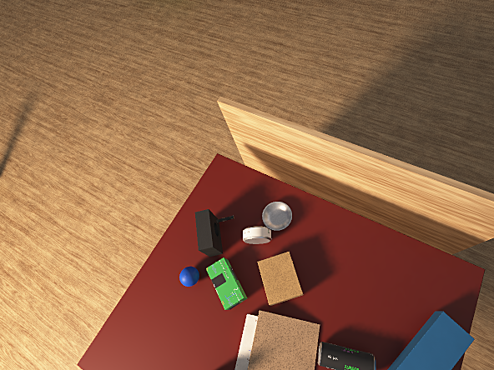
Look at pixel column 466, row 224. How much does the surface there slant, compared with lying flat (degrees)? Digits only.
90
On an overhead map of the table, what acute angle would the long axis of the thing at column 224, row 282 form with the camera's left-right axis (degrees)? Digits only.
61
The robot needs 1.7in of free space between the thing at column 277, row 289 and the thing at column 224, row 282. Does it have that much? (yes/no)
yes
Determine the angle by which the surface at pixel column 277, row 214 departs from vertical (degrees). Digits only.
89
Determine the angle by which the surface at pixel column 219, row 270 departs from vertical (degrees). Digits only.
90
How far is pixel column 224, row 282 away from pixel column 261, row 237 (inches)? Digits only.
6.5
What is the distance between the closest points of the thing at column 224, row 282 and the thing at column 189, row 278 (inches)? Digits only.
1.2
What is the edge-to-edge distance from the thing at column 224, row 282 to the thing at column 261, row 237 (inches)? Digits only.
2.9
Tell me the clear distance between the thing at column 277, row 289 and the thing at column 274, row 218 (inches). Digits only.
3.0
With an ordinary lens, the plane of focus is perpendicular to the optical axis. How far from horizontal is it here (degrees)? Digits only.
26
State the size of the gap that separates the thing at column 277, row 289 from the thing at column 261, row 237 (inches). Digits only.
2.0
